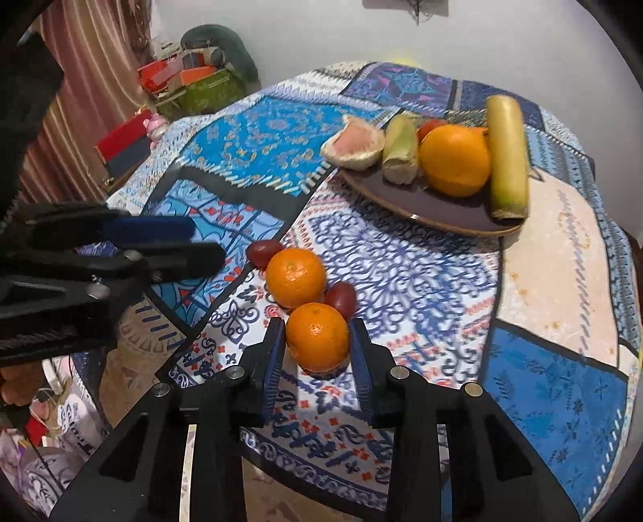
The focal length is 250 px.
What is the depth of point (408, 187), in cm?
20.0
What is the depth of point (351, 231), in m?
0.182
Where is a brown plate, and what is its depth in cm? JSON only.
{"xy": [465, 216], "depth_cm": 17.3}
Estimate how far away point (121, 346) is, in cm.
12.9
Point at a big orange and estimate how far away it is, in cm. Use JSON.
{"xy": [318, 343], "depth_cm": 10.1}
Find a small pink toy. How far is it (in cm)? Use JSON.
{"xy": [157, 124], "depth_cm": 66.1}
